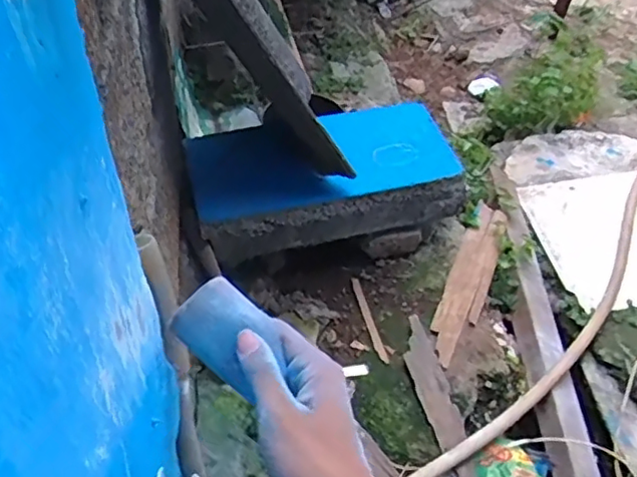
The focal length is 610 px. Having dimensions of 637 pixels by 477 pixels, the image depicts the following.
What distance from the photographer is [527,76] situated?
1.204 meters

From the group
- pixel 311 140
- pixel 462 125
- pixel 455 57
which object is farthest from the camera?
pixel 455 57

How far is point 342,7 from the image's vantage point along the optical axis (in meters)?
1.547

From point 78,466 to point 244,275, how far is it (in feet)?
2.287

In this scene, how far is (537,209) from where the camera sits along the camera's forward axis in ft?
3.504

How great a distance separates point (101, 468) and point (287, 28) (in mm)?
1059

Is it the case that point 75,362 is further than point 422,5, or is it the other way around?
point 422,5

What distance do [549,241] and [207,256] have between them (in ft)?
1.882

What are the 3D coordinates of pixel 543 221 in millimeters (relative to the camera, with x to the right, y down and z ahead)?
(382, -28, 1054)

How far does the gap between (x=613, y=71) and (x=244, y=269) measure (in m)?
1.081

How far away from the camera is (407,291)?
36.58 inches

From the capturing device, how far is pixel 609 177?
113.1 cm

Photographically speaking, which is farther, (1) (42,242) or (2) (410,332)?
(2) (410,332)

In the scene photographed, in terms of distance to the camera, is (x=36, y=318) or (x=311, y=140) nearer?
(x=36, y=318)

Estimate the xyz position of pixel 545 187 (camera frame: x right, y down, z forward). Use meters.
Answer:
(0.409, -0.091, 1.117)

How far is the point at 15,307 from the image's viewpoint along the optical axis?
0.165 m

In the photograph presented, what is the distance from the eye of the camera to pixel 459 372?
834 mm

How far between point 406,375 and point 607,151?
650 mm

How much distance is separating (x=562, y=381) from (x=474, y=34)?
3.283ft

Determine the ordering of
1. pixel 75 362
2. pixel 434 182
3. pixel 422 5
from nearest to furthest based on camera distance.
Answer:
pixel 75 362, pixel 434 182, pixel 422 5

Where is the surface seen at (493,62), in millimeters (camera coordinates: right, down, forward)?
(410, -414, 1453)

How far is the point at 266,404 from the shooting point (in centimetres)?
33.7

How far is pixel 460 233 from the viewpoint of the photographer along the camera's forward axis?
0.989 meters
